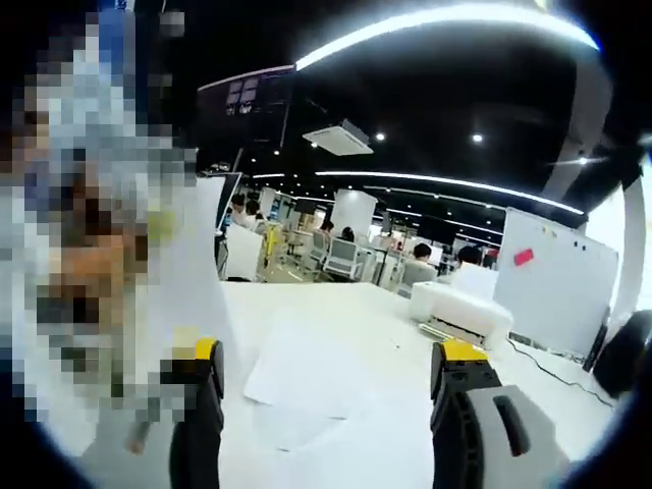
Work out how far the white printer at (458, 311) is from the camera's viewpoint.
Somewhere near 64.5 cm.

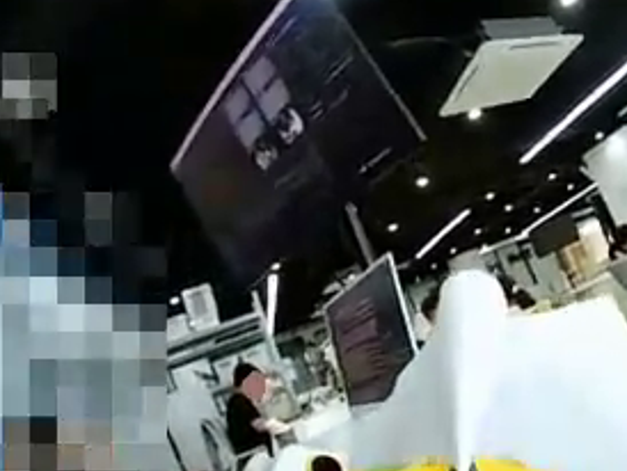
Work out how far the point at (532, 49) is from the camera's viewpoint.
Somewhere near 290.2 cm.

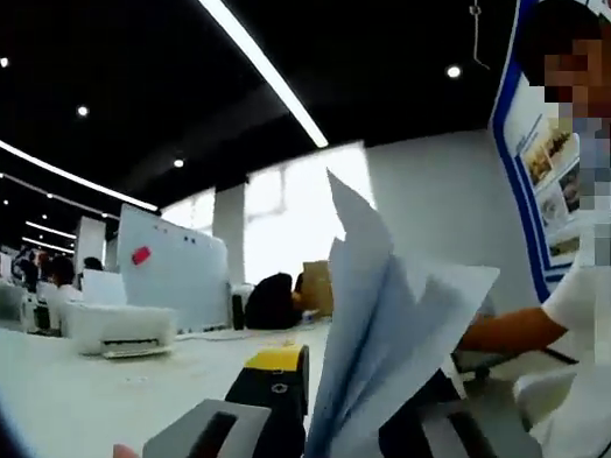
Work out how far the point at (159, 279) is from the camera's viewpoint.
Somewhere near 110.5 cm.

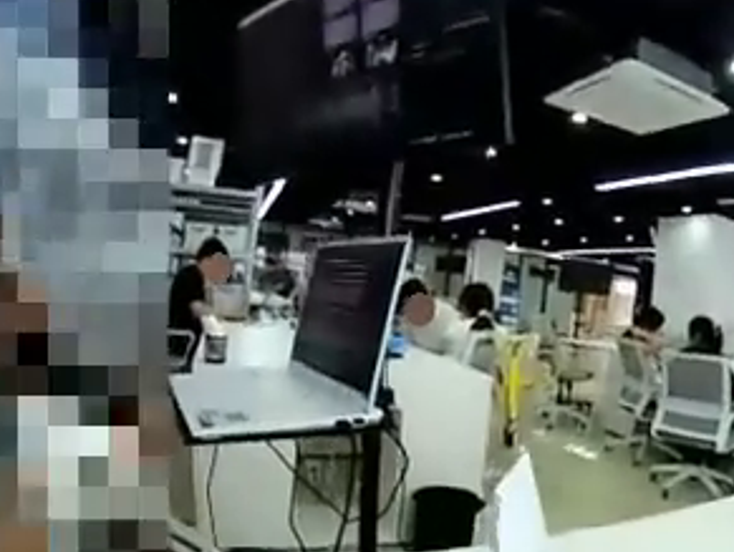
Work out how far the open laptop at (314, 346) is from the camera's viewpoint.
Somewhere near 91.2 cm.

